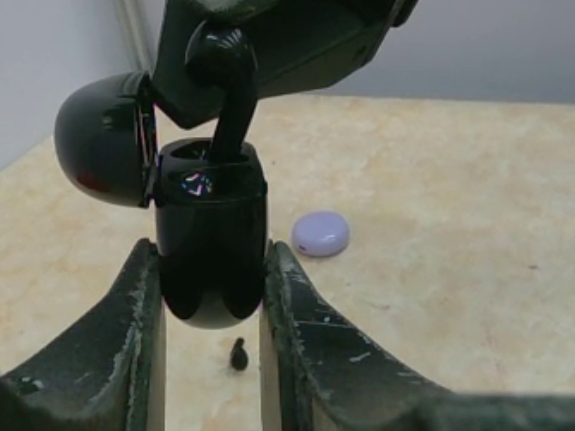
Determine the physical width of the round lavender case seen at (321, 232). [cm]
approximately 4.8 cm
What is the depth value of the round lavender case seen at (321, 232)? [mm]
approximately 572 mm
